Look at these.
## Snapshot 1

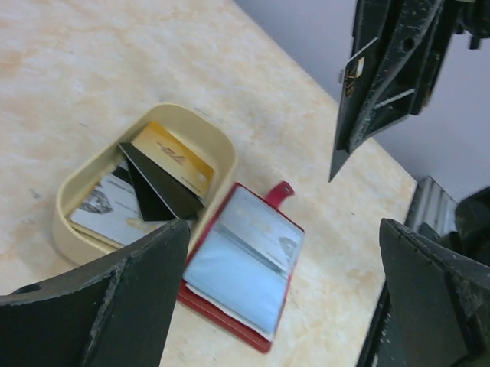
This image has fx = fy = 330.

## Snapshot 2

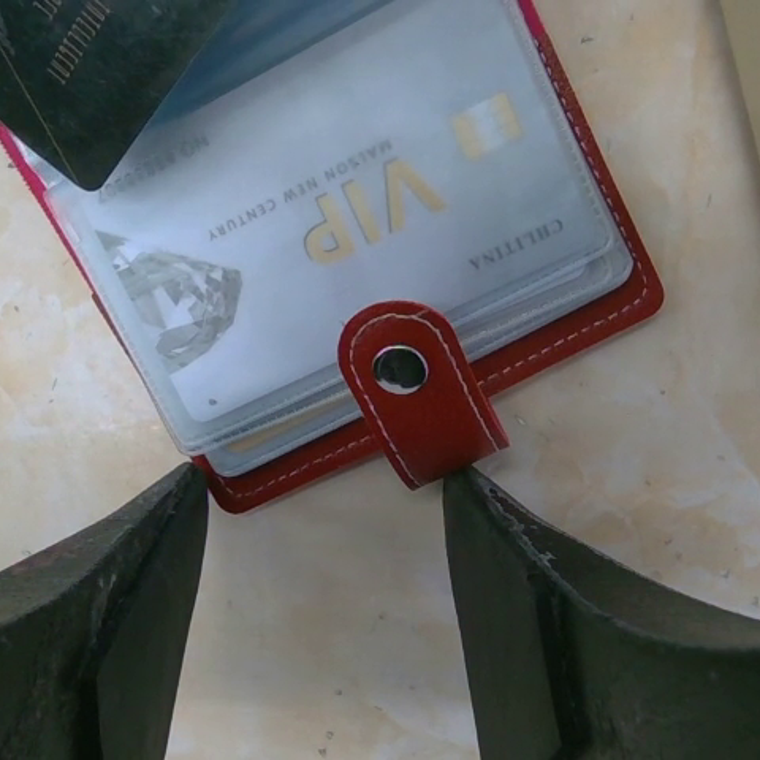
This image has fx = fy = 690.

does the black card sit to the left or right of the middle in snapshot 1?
Left.
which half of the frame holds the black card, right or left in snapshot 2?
Left.
